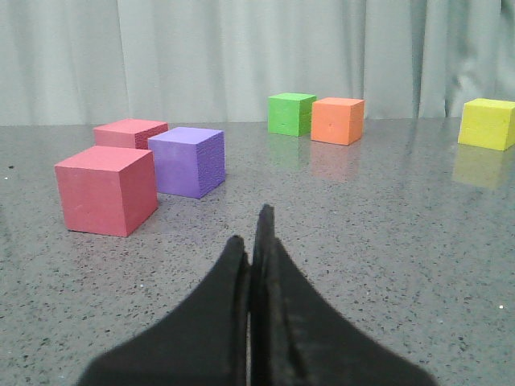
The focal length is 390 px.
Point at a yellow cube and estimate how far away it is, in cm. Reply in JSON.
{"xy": [488, 118], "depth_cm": 55.6}
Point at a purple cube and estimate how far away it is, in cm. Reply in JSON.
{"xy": [188, 153], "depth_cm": 39.9}
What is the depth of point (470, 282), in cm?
27.3
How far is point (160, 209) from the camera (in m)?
0.391
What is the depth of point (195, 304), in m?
0.076
